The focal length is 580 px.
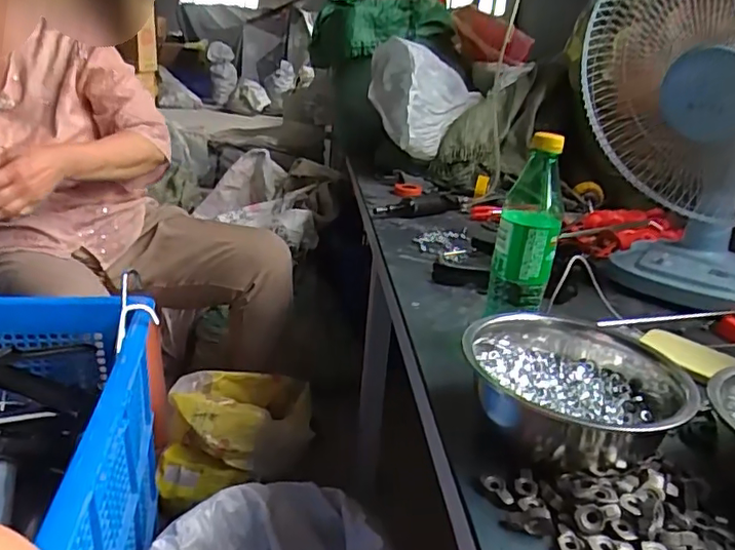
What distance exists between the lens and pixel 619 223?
1022mm

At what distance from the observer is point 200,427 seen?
104.2 cm

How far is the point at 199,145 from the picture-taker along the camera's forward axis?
2.476m

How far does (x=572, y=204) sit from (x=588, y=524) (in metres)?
0.811

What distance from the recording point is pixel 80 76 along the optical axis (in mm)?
1049

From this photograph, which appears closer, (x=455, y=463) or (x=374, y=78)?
(x=455, y=463)

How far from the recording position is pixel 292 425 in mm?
1109

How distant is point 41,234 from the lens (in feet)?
3.481

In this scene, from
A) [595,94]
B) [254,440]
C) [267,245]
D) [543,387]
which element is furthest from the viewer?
[267,245]

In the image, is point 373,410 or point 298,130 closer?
point 373,410

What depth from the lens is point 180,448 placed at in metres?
1.080

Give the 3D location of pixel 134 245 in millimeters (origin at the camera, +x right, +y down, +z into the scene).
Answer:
(-473, -59, 1178)

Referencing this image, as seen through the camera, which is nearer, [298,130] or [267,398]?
[267,398]

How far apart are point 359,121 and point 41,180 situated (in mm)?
792

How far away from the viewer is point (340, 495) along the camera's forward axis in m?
0.849

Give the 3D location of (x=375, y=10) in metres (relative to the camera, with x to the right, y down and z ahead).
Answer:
(0.017, -0.586, 1.285)

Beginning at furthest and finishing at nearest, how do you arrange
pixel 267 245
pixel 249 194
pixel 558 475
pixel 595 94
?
1. pixel 249 194
2. pixel 267 245
3. pixel 595 94
4. pixel 558 475

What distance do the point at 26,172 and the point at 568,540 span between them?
0.840 m

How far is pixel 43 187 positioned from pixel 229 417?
1.611 feet

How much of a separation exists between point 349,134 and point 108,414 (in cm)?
110.2

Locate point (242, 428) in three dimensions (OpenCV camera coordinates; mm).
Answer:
(-225, 277, 1045)

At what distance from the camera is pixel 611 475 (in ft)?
1.420

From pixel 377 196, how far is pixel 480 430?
0.790 metres
